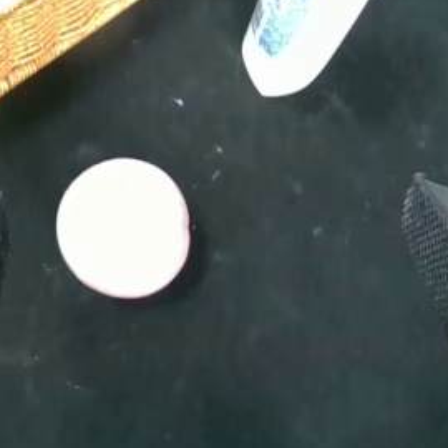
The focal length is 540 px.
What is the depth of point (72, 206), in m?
0.258
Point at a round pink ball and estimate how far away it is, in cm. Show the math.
Pixel: (121, 226)
Opposite edges: (123, 158), (123, 297)
Apparent span = 297 - 158 = 139 px
Real span ≈ 6.7 cm
Depth = focal length * real span / apparent span = 540 * 6.7 / 139 = 26.0 cm
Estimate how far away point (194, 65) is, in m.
0.328
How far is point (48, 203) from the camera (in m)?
0.294
